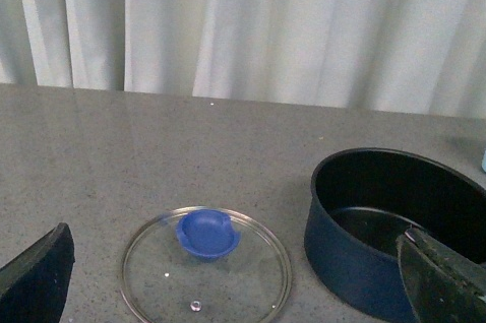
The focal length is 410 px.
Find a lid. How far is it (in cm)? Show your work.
Location: (193, 296)
Edges: (122, 275), (291, 275)
Size in pixels = 291 - 122 = 169 px
True size ≈ 16.4 cm
Depth = focal length × true size / size in pixels = 410 × 16.4 / 169 = 39.8 cm
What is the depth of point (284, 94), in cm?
73.0
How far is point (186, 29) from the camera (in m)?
0.696
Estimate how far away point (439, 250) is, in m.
0.087
